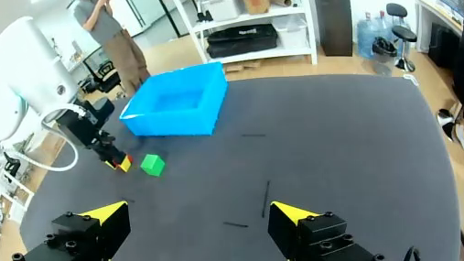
gripper opening for the green cube at (152, 166) ... 1.8 inches
the box at (174, 103)/the green cube at (152, 166) closer to camera ... the green cube
